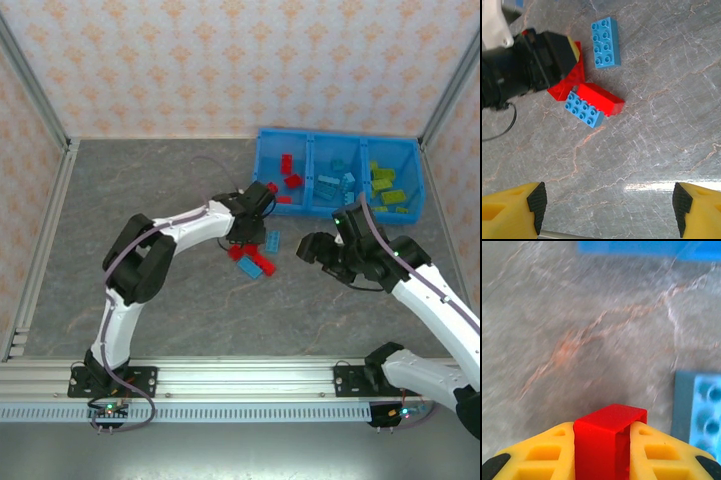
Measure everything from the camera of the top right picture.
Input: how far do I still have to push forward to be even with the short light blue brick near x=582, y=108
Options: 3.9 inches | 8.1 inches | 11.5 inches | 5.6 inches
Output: 8.1 inches
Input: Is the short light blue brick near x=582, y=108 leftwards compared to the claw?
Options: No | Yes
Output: Yes
